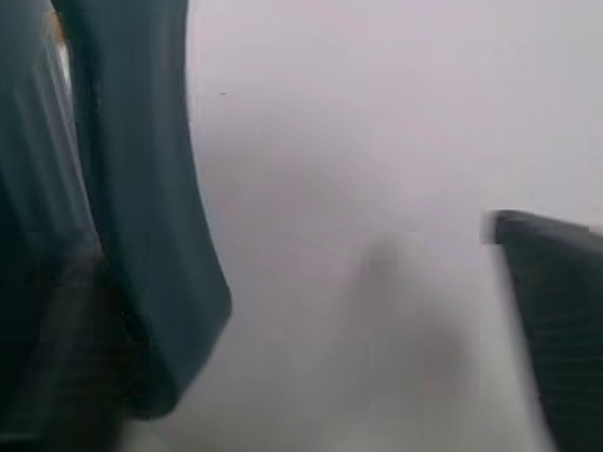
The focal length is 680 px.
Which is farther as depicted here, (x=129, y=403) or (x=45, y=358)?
(x=129, y=403)

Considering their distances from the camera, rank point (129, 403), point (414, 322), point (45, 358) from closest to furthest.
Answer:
point (45, 358), point (129, 403), point (414, 322)

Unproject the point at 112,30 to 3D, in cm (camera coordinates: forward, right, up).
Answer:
(6.1, -1.7, 1.8)

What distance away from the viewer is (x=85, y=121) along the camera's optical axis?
0.213 ft

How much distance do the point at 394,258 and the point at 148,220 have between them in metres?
0.074

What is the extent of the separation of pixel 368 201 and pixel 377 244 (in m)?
0.013

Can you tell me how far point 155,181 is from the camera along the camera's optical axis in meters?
0.074

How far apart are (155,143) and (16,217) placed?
0.064 feet

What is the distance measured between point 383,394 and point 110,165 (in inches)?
2.65

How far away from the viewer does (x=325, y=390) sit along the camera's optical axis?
11.6 cm

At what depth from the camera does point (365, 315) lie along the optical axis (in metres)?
0.128

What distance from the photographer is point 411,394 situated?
115mm

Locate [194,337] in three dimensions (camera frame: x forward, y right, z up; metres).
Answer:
(0.092, -0.014, -0.015)

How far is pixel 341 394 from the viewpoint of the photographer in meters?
0.115

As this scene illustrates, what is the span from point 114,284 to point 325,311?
0.196 ft

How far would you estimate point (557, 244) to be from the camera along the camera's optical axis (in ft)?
0.278

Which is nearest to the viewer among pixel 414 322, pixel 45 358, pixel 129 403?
pixel 45 358

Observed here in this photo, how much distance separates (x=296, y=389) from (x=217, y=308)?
0.027 meters

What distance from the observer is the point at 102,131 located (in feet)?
0.215

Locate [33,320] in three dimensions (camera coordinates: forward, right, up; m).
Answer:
(0.069, -0.028, -0.010)

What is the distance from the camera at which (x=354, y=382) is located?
0.385 ft

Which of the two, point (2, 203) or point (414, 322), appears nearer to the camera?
point (2, 203)
